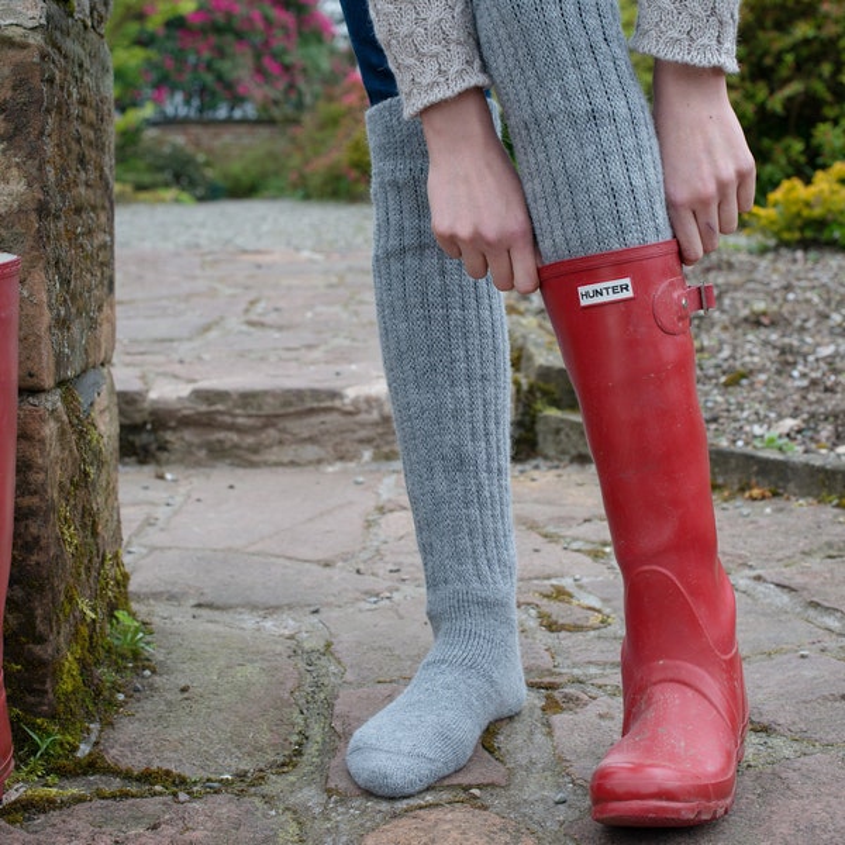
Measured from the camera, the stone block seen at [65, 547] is 1.34 metres away.
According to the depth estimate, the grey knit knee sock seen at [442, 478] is 1.37 metres from the camera.
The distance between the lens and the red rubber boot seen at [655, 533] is 1.22 metres.
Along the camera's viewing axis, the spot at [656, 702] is 1.22 metres out.
